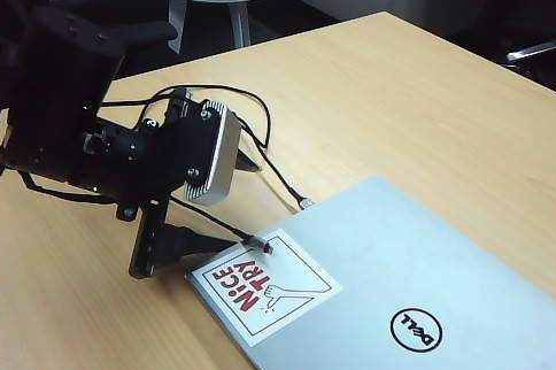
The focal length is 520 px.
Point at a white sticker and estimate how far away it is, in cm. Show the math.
Location: (261, 290)
Edges: (221, 310), (309, 255)
Apparent span = √((309 − 221)² + (310 − 255)²) = 104 px
Actual span ≈ 8.9 cm
Distance = focal length × actual span ÷ apparent span = 520 × 8.9 ÷ 104 = 44.5 cm
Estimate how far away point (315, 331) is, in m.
0.395
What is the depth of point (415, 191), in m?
0.568
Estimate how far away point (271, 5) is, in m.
2.761
